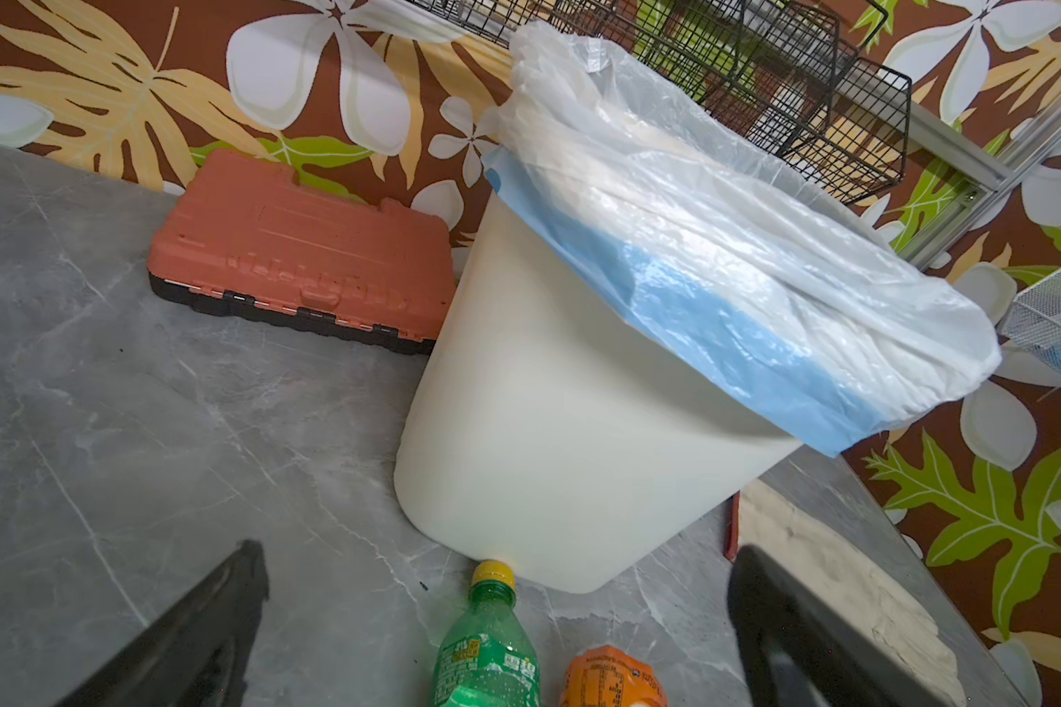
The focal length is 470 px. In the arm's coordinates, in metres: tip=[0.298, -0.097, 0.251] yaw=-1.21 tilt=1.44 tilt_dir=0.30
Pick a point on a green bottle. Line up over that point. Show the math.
Green bottle: at (485, 680)
Where the gripper would land: below the picture
Offset right in the picture ≈ 0.081 m
Offset up in the picture ≈ 0.053 m
Picture right, in the arm's axes = (cos(yaw), sin(yaw)) = (cos(-1.21), sin(-1.21)) = (0.353, -0.936)
Picture up, in the arm's axes = (-sin(yaw), cos(yaw)) = (0.936, 0.353)
Move = offset right × picture right + offset up × picture up = 0.081 × (0.353, -0.936) + 0.053 × (0.936, 0.353) = (0.078, -0.057) m
Goal = tip + move = (0.298, -0.097) + (0.078, -0.057) = (0.376, -0.154) m
Length of the move = √(0.078² + (-0.057)²) = 0.097 m
Lined up already (within 0.02 m)? 0.097 ≥ 0.02, so no
